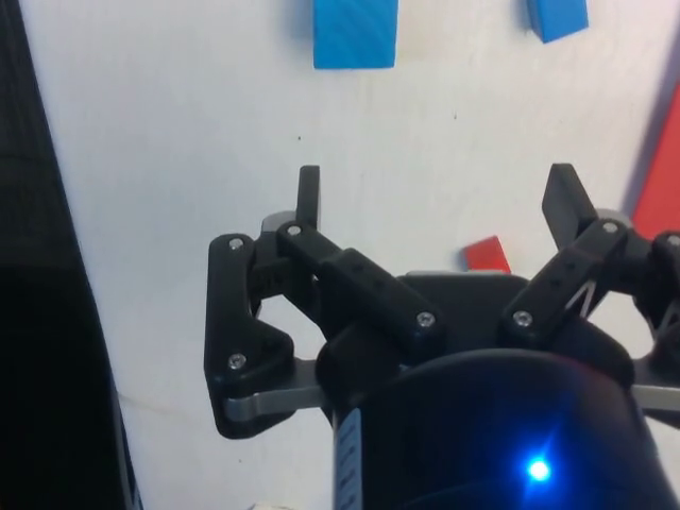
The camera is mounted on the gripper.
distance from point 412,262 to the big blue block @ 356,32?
about 22.4 cm
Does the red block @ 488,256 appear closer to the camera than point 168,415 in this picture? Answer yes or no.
yes
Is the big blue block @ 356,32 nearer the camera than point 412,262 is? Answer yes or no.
yes
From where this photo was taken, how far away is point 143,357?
about 62.4 cm
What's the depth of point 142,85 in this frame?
about 45.9 cm
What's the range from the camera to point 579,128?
about 47.7 cm
